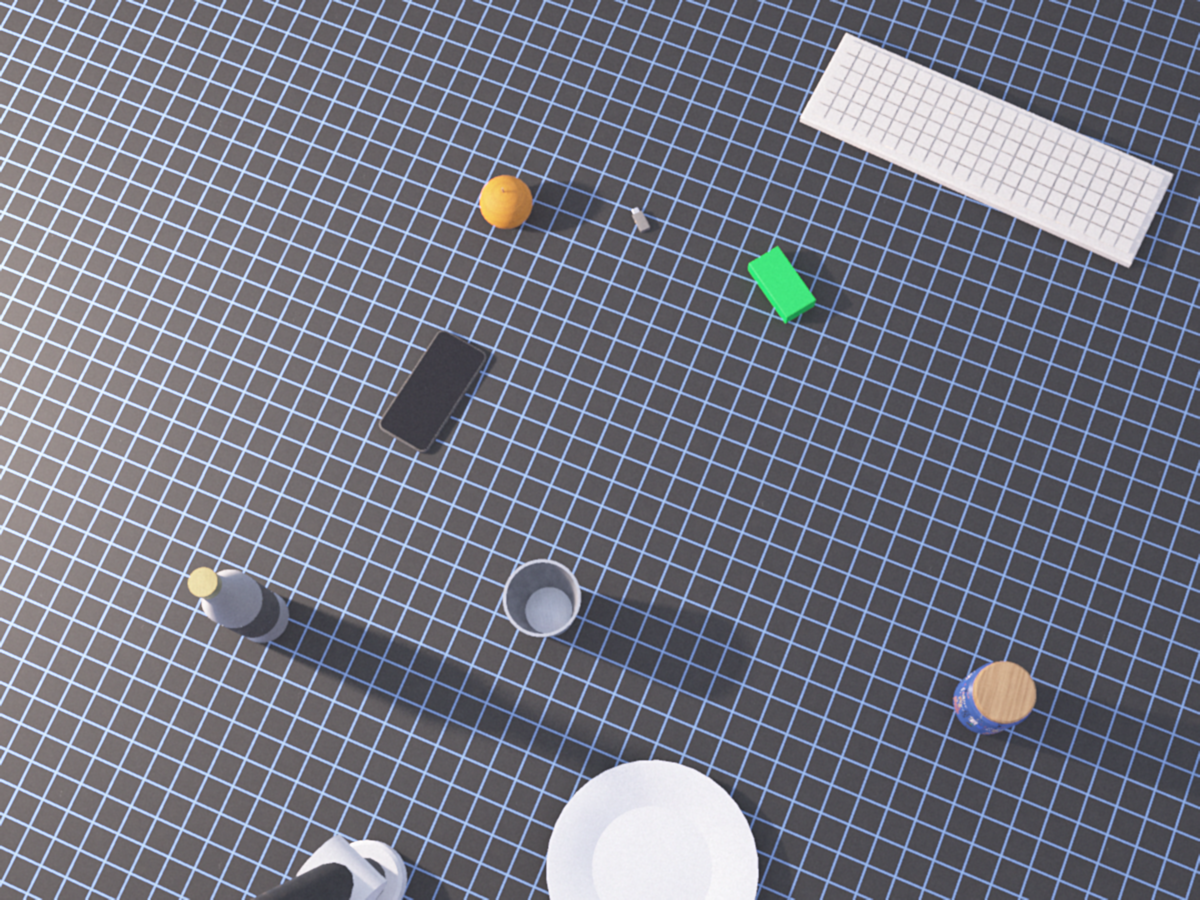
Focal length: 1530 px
Q1. In three-dimensional space, how far apart are the jar at pixel (995, 697) and the keyboard at pixel (988, 149) (metres)? Round it. Answer in a sentence.
A1. My estimate is 0.7 metres.

Q2. Seen from the camera, which is farther off, the jar at pixel (995, 697) or the keyboard at pixel (988, 149)? Answer in a sentence.
A2. It would be the keyboard.

Q3. What's the depth of the box at pixel (781, 284) in this frame (metres)? Round it. Tell me briefly.
A3. Depth: 1.8 metres.

Q4. What's the depth to the bottle at pixel (240, 603) (metres)? Round it. Answer in a sentence.
A4. I'd estimate 1.6 metres.

Q5. Let me check the distance from pixel (713, 130) to pixel (1081, 212). In metres, please. Round it. Tell me briefly.
A5. Around 0.5 metres, point to point.

